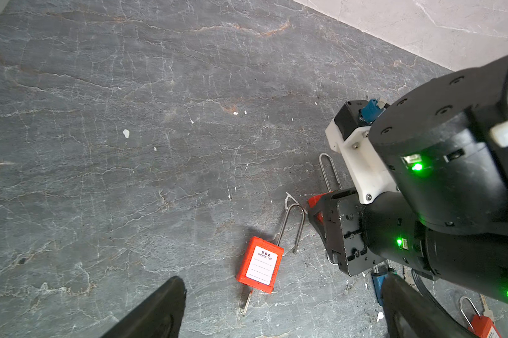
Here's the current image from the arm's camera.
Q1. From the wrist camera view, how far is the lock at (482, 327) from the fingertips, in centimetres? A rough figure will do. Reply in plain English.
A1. Measured at the fingertips, my distance to the lock at (482, 327) is 40 centimetres.

